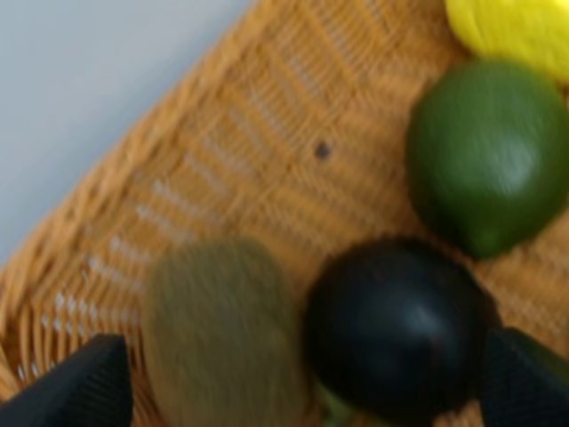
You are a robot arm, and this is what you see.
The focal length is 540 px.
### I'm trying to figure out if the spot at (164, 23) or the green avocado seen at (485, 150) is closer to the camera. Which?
Going with the green avocado seen at (485, 150).

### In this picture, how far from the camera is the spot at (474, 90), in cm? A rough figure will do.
Somewhere near 17 cm.

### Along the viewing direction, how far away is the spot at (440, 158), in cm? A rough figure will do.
It's 16 cm away.

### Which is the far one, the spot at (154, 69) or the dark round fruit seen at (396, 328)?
It would be the spot at (154, 69).

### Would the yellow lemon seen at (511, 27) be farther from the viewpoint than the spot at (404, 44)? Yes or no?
No.

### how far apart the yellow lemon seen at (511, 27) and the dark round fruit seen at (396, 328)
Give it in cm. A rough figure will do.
The distance is about 12 cm.

